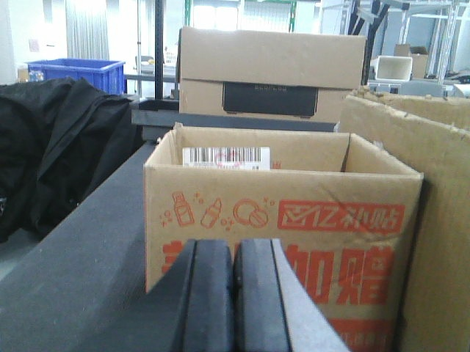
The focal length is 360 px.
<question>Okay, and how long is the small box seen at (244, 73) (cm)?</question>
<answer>Estimated 45.3 cm.</answer>
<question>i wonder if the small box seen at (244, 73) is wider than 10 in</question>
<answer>No</answer>
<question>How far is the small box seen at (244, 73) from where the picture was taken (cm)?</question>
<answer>The camera is 89.8 cm from the small box seen at (244, 73).</answer>
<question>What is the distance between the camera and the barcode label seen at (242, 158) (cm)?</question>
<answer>36.4 cm, roughly.</answer>
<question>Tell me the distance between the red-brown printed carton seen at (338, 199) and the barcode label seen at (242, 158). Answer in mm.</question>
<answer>~148 mm</answer>
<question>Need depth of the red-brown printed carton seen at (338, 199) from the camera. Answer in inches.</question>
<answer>I'd say 9.1 in.</answer>
